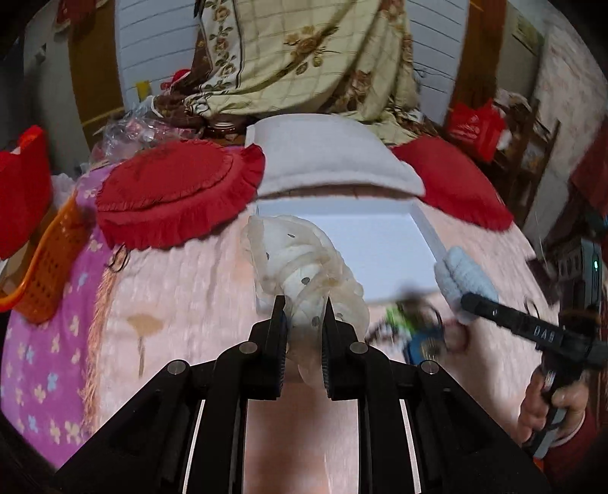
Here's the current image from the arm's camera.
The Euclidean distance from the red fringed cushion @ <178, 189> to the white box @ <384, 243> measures 37 cm.
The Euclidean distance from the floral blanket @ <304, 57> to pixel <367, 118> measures 39 cm.
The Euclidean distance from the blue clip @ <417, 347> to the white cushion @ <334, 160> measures 36 cm.
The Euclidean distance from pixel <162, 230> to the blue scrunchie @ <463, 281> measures 41 cm.
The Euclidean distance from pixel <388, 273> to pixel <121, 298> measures 43 cm.
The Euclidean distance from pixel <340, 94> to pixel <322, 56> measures 19 cm.
